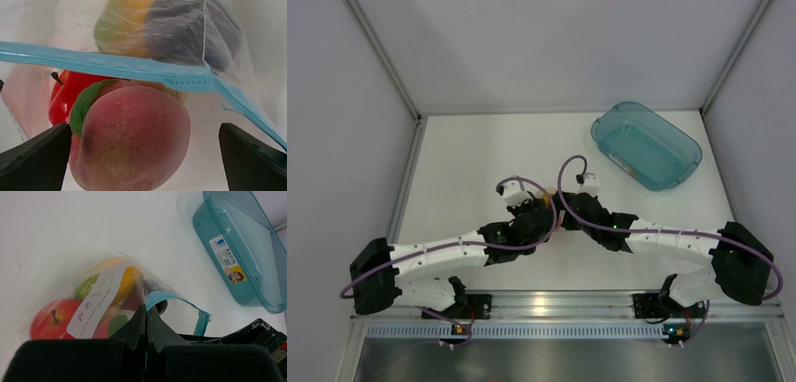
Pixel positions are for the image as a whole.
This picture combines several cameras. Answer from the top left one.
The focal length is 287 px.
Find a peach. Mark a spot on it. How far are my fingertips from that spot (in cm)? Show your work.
Where the fingertips would meet: pixel (144, 128), depth ~ 14.9 cm
Peach: pixel (130, 145), depth ~ 13.0 cm
Ahead = object depth - fingertip depth = 13.0 - 14.9 = -1.9 cm
Right of the fingertips ~ -0.6 cm
Down from the fingertips ~ 0.5 cm
Straight-line distance = sqrt(ahead**2 + right**2 + down**2) = sqrt((-1.9)**2 + (-0.6)**2 + 0.5**2) = 2.1 cm
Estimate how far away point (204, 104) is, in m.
0.24
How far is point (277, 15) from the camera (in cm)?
21.4
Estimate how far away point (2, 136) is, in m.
0.37
